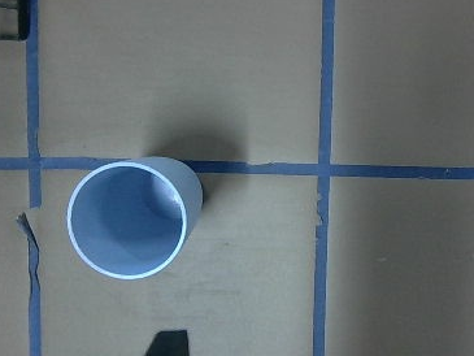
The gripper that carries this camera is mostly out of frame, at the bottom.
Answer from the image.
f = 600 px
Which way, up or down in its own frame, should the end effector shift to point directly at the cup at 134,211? down
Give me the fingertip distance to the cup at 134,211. around 35.6 centimetres
